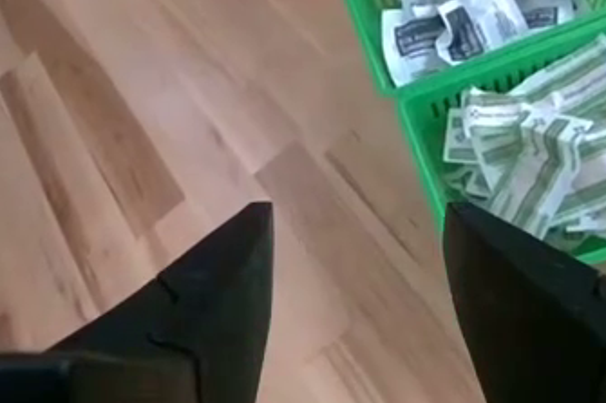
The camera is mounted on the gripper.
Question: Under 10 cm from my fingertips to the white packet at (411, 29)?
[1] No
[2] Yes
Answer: 1

